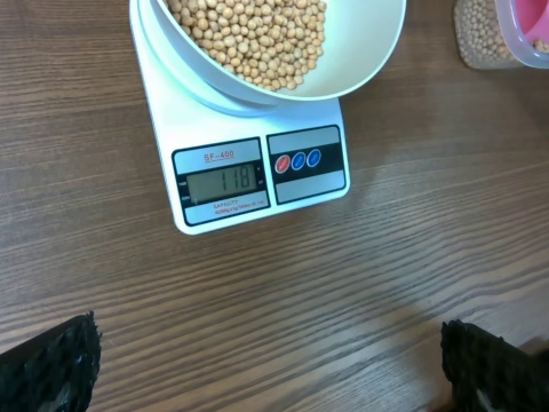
In my own camera frame, to point at the white bowl at pixel x=364, y=23 I have to go up.
To point right at the pink scoop at pixel x=544, y=23, I need to shift 23.2cm to the right and 7.5cm up.
From the wrist cam's viewpoint, getting the tool on the container at pixel x=493, y=45 means going up.
Relative to my fingers, the container at pixel x=493, y=45 is on my right.
The pink scoop at pixel x=544, y=23 sits 32.2cm from the camera.
The gap from the gripper tips to the display at pixel x=222, y=183 is around 19.1cm.
